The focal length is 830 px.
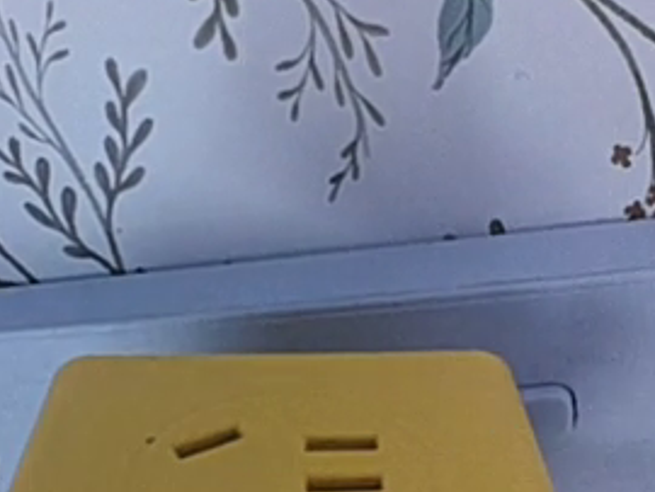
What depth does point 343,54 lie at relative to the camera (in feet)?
0.452

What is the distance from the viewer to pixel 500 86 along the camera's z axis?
135 mm

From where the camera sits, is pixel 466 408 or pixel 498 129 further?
pixel 498 129

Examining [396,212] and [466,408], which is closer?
[466,408]

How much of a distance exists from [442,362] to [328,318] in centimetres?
2.8

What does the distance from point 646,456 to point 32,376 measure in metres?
0.105

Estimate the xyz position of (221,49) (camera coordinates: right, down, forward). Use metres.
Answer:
(-0.018, -0.034, 0.141)

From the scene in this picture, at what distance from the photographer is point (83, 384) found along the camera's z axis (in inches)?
3.78

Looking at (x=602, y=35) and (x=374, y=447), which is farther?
(x=602, y=35)

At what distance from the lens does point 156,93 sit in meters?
0.145

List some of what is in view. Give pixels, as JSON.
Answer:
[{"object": "strip", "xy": [287, 333]}]

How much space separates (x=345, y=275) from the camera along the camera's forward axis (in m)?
0.136

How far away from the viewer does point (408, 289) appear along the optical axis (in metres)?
0.126

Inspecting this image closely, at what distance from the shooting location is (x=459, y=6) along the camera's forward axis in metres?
0.132

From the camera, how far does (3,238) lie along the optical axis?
0.528 feet

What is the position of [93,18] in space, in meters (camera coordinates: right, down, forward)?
(-0.042, -0.041, 0.142)

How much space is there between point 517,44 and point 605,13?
16 mm

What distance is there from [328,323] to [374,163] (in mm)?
32
